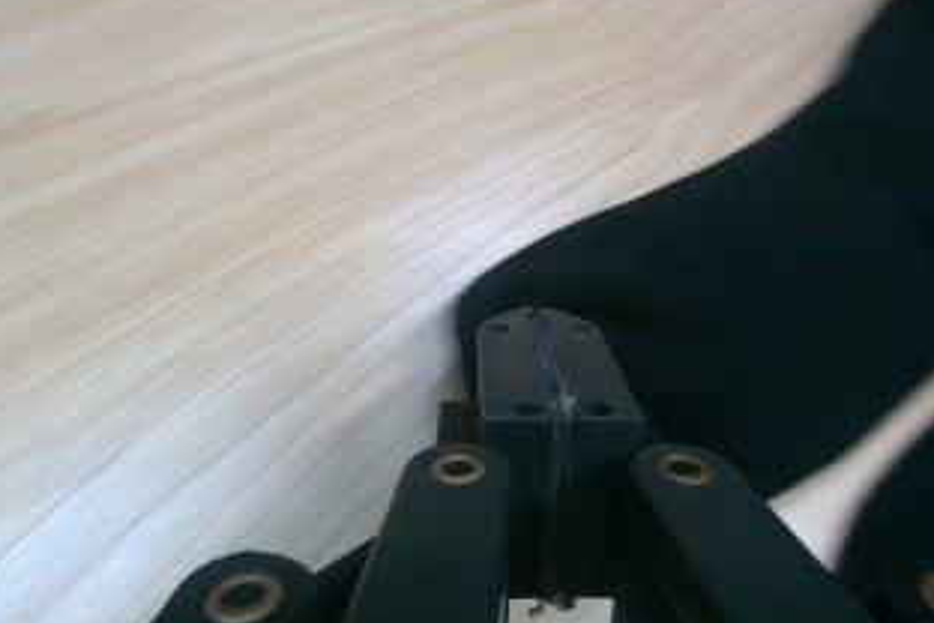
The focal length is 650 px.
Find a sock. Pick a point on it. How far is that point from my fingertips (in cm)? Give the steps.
Where the fingertips would meet: pixel (528, 388), depth ≈ 11.4 cm
Sock: pixel (782, 283), depth ≈ 16.8 cm
Ahead = object depth - fingertip depth = 16.8 - 11.4 = 5.4 cm
Right of the fingertips ≈ 7.1 cm
Down from the fingertips ≈ -2.4 cm
Total distance = sqrt(ahead^2 + right^2 + down^2) = sqrt(5.4^2 + 7.1^2 + (-2.4)^2) = 9.2 cm
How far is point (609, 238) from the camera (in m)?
0.167
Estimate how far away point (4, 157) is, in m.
0.160
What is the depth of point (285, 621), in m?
0.056
